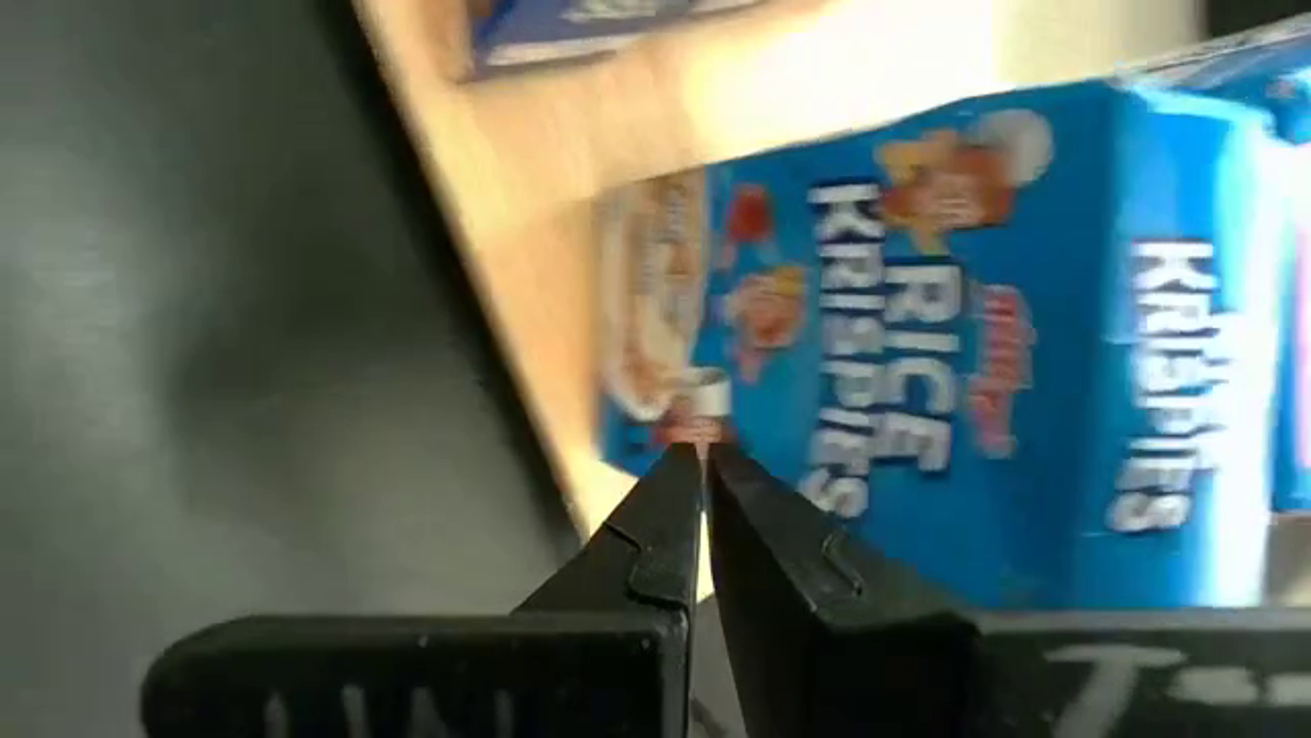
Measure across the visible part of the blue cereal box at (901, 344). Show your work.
Real size ≈ 12.6 cm
Endpoints: (603, 344), (1275, 344)
Size in the image = 1275 − 603 = 672 px
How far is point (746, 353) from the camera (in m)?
0.133
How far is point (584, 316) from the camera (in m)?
0.174
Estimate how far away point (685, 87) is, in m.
0.180
